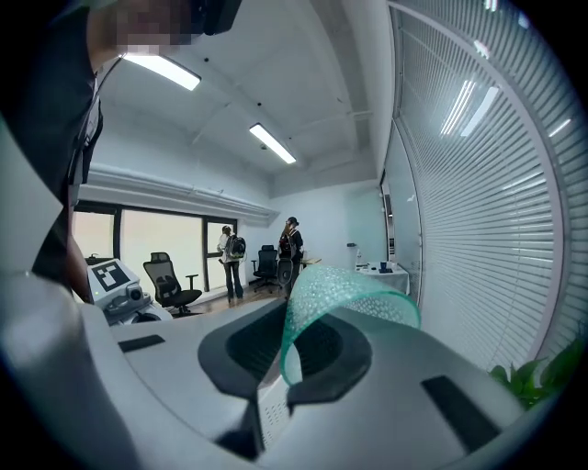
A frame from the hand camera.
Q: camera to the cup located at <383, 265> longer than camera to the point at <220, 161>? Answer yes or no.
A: No
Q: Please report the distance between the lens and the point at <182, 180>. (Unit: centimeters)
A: 214.5 centimeters from the camera.
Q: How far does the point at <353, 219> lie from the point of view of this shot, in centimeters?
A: That's 316.7 centimeters.
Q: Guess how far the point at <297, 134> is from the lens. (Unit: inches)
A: It's about 106.4 inches away.
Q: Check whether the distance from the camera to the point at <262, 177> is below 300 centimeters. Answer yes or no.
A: No
